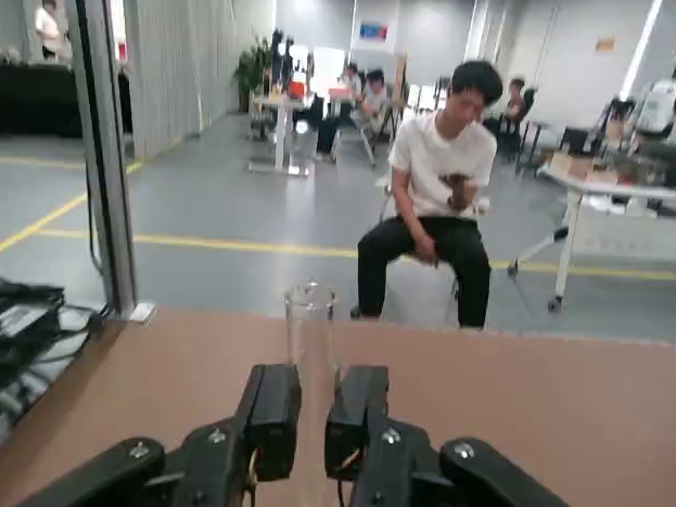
I'm trying to tell which is farther from the camera, the point at (x=422, y=128) or the point at (x=536, y=8). -> The point at (x=536, y=8).
Say how far the point at (x=18, y=182) is from the point at (x=514, y=339). -> 394 centimeters.
How far is the point at (x=514, y=339) from me, looking through this camera? -> 76 centimeters.
Tell me which of the point at (x=90, y=27) and the point at (x=18, y=182) sits nearer to the lens. -> The point at (x=90, y=27).
Check whether the point at (x=438, y=245) lies at a greater depth than the point at (x=603, y=281). Write 1 for yes and 0 for no. -> 0
How far is the point at (x=536, y=8) from the point at (x=603, y=281)? -> 425 centimeters.
